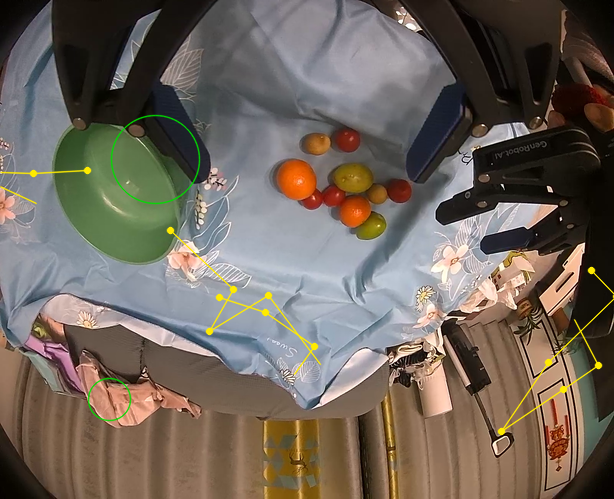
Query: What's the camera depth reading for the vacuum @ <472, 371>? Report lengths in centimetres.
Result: 97.3
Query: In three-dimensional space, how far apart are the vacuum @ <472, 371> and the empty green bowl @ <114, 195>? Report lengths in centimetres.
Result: 165.0
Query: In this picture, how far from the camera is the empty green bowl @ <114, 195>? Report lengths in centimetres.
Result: 25.7
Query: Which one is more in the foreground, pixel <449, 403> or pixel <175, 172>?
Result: pixel <175, 172>
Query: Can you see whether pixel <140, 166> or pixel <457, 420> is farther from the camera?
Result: pixel <457, 420>
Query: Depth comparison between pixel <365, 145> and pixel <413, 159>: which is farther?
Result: pixel <365, 145>
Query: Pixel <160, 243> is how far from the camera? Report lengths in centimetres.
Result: 26.6
